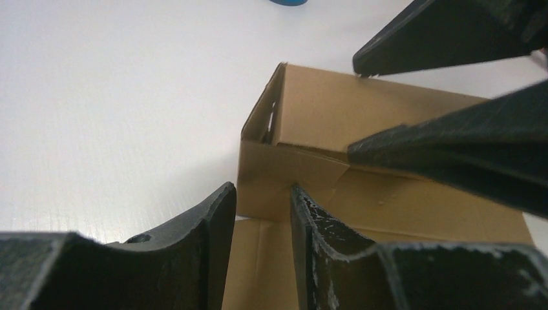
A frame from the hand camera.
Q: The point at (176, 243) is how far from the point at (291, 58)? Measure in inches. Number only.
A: 10.1
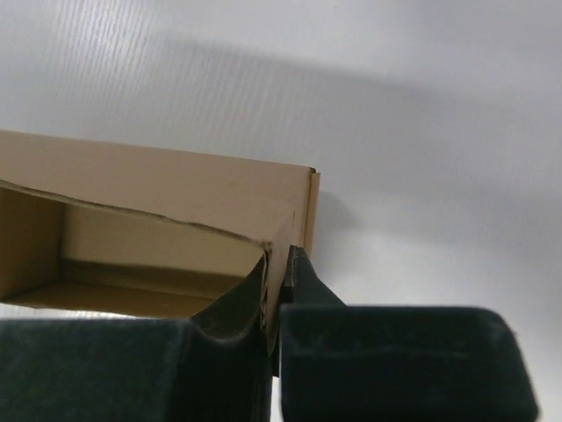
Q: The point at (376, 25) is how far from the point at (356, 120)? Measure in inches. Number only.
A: 2.7
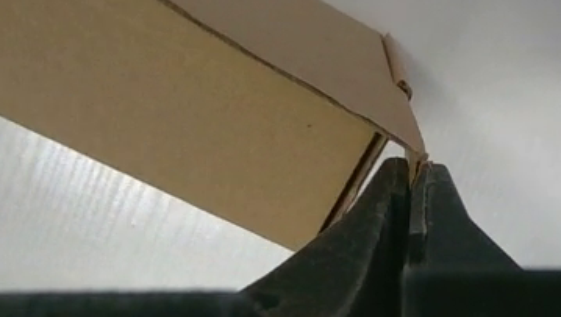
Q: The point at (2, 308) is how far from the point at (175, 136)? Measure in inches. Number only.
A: 5.4
